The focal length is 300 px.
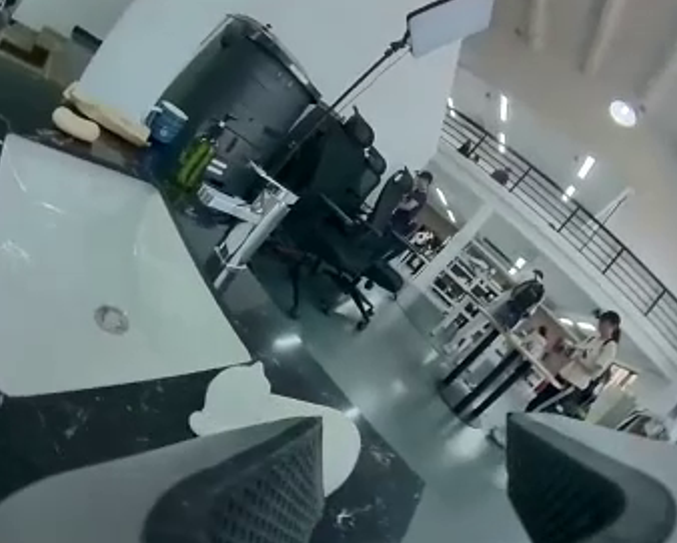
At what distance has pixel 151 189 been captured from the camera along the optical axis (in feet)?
1.954

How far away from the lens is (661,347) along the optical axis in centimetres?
381.2

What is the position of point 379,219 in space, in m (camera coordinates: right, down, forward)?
(0.310, -0.405, 2.311)

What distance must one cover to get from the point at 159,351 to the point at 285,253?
6.067ft

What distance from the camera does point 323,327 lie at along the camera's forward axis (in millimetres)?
1952

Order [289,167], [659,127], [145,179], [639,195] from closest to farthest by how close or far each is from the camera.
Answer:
[145,179], [289,167], [659,127], [639,195]

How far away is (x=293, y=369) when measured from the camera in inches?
18.25

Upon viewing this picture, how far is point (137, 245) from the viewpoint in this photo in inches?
17.32

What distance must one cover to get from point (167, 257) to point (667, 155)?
790.8 cm

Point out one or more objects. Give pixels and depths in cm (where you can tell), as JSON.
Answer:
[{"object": "soap dish", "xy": [249, 397], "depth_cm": 31.3}, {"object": "basin", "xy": [69, 271]}]

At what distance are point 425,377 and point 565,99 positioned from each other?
6669 millimetres

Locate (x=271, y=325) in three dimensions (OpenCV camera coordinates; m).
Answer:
(-0.115, 0.091, 0.522)

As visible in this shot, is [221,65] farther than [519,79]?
No

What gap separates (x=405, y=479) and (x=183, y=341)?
35.9 cm

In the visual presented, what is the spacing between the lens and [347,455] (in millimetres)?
289

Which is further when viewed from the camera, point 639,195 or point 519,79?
point 519,79

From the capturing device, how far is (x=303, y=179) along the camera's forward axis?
5.969 ft

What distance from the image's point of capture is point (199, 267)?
0.513 m
